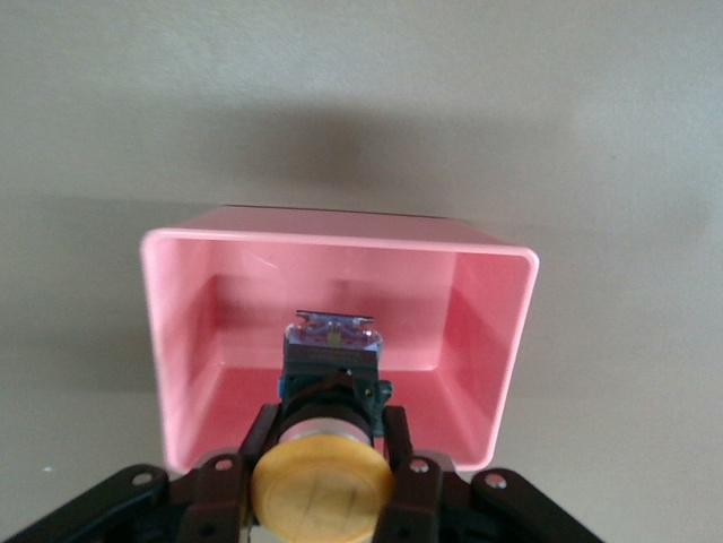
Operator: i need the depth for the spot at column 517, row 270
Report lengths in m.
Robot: Estimated at 0.18 m.
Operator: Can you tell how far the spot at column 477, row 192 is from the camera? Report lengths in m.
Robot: It's about 0.23 m away.
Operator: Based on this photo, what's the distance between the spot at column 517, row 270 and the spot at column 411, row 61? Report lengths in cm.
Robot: Looks like 11 cm.
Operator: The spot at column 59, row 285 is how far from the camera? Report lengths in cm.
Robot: The depth is 23 cm.
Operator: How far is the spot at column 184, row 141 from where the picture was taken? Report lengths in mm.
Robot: That's 208 mm.
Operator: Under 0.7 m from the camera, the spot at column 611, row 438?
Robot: yes
